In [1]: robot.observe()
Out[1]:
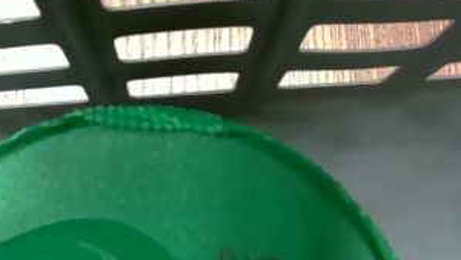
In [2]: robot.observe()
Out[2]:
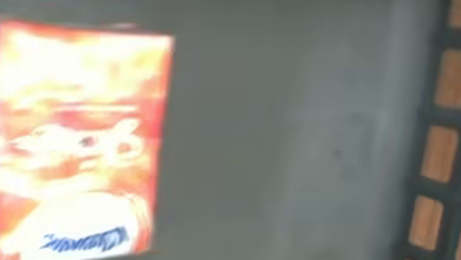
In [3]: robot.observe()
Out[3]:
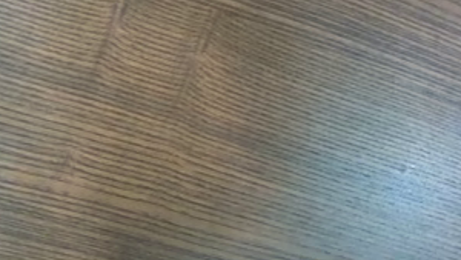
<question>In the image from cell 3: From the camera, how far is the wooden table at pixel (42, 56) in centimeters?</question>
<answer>18.6 cm</answer>
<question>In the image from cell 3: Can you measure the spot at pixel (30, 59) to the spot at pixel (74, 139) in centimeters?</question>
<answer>3.7 cm</answer>
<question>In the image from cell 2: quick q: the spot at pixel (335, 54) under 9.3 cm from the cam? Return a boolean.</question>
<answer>False</answer>
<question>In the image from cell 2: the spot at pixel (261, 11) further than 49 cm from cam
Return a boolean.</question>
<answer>False</answer>
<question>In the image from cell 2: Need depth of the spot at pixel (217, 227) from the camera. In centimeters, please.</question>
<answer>21.6 cm</answer>
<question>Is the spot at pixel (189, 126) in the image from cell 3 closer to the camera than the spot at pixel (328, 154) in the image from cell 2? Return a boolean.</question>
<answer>True</answer>
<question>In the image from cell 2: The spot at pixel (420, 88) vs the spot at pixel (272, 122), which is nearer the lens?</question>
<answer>The spot at pixel (272, 122)</answer>
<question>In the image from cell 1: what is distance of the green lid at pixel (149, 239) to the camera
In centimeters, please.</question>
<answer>5.6 cm</answer>
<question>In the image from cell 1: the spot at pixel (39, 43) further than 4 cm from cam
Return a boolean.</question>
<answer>True</answer>
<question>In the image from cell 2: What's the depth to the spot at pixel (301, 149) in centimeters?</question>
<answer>23.4 cm</answer>
